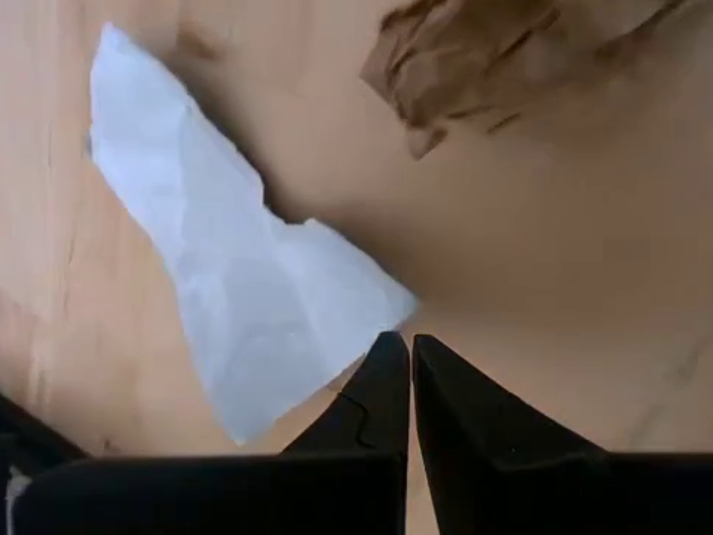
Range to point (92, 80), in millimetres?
Somewhere near 133 millimetres.
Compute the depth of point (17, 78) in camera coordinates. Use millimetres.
About 155 millimetres from the camera.
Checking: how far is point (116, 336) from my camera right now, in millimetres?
Approximately 173 millimetres.
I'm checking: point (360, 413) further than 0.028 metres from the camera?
Yes.
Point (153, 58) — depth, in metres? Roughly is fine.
Roughly 0.13 metres.
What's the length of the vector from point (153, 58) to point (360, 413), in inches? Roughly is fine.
Roughly 4 inches in a straight line.
